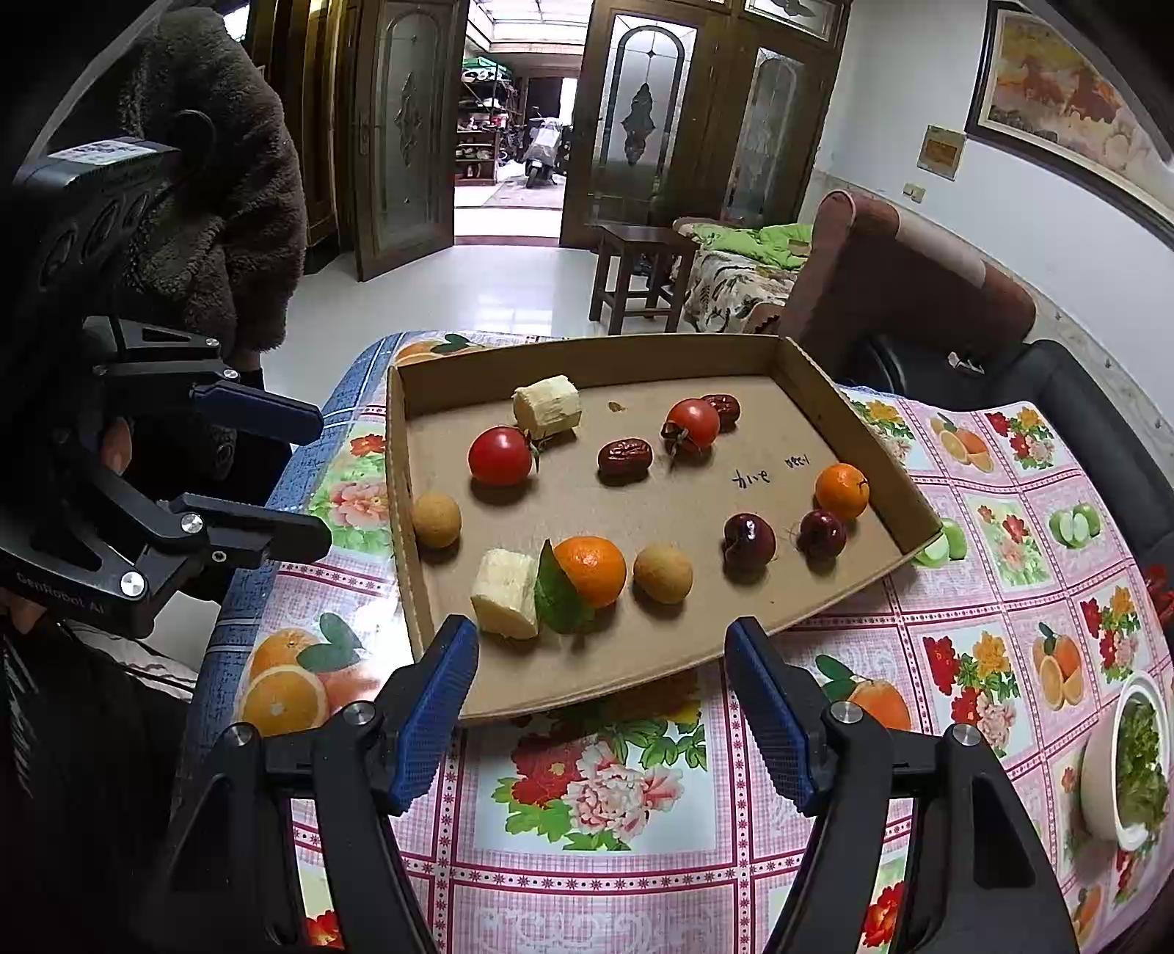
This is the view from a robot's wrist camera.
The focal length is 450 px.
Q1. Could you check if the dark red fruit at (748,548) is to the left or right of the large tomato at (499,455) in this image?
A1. Right

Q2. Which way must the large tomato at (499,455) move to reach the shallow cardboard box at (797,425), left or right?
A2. Right

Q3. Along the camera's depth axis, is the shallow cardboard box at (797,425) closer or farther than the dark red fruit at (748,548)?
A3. Farther

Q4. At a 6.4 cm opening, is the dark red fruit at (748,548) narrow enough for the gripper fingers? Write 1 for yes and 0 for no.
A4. 1

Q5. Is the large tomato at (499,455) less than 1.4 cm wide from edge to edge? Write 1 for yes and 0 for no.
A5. 0

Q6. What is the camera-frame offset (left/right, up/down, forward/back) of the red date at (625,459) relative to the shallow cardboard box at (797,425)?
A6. Left: 13.4 cm, then down: 3.5 cm, then back: 7.0 cm

